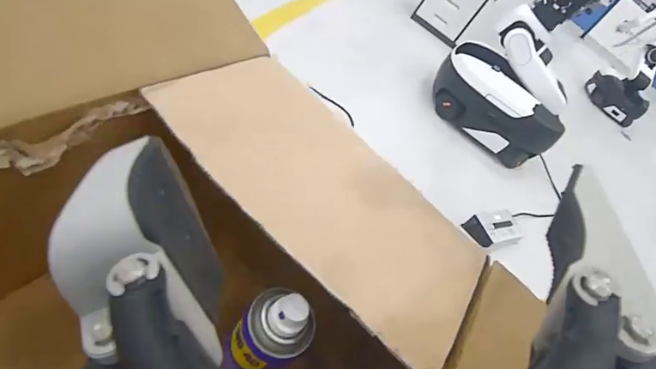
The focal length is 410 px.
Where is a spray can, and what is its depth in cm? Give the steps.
Location: (272, 335)
Endpoints: (242, 317), (298, 355)
Size in pixels = √((298 - 242)² + (355 - 317)²) = 68 px
Actual size ≈ 4.0 cm
Distance from the camera = focal length × actual size / size in pixels = 410 × 4.0 / 68 = 24.1 cm
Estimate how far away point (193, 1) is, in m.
0.292
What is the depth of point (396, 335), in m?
0.223
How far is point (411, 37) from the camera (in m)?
2.709
